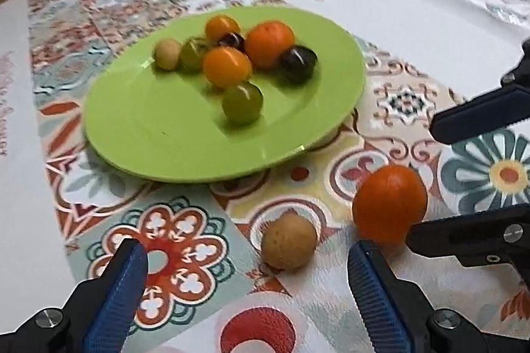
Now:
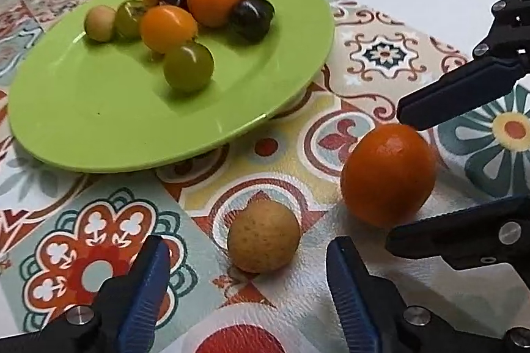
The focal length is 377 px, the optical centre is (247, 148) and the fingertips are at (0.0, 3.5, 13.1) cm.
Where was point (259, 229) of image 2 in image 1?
[286, 234]
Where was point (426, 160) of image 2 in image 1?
[418, 195]
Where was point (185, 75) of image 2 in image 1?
[239, 109]
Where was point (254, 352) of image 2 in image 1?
[271, 329]
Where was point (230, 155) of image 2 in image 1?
[270, 177]
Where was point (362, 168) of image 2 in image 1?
[369, 194]
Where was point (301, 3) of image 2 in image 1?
[340, 52]
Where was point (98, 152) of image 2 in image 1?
[162, 164]
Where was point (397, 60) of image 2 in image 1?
[416, 109]
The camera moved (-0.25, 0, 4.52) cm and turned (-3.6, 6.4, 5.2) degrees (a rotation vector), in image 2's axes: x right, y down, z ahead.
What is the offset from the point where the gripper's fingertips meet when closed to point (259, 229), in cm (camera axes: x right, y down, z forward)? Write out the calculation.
Match in image 1: (286, 234)
Lens distortion: small
Without the rotation = (286, 234) rotated by (3.6, -6.4, -5.2) degrees = (250, 207)
Shift in y = 207 - 229 = -22 px
Pixels from centre = 207 - 148 = 59 px
Depth = (focal length * move down - pixels from centre * move ahead) / shift = (377 * 0 - 59 * 4.52) / (-22) = (0 - 266.68) / (-22) = -266.68 / (-22) = 12.1 cm
Right of the camera = (x - centre x) * depth / focal length = (259 - 247) * 12.1 / 377 = 0.4 cm
Down from the camera = (y - centre y) * depth / focal length = (229 - 148) * 12.1 / 377 = 2.6 cm
Offset = (right, down, depth) - fingertips = (0.4, 2.6, 12.1) - (0.0, 3.5, 13.1) = (0.4, -0.9, -1.0) cm
Would the fingertips close on that exact spot? maybe
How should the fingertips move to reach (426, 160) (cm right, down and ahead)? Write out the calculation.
Match in image 1: (418, 195)
Lens distortion: large, but it has little effect on this depth
Without the rotation = (418, 195) rotated by (3.6, -6.4, -5.2) degrees = (371, 157)
Shift in x = 371 - 426 = -55 px
Pixels from centre = 371 - 247 = 124 px
Depth = (focal length * move right - pixels from centre * move ahead) / shift = (377 * (-0.25) - 124 * 4.52) / (-55) = (-94.25 - 560.48) / (-55) = -654.73 / (-55) = 11.9 cm
Right of the camera: about 6.1 cm
Down from the camera: about 0.4 cm
Offset = (right, down, depth) - fingertips = (6.1, 0.4, 11.9) - (0.0, 3.5, 13.1) = (6.1, -3.1, -1.2) cm
Would the fingertips close on that exact spot? no
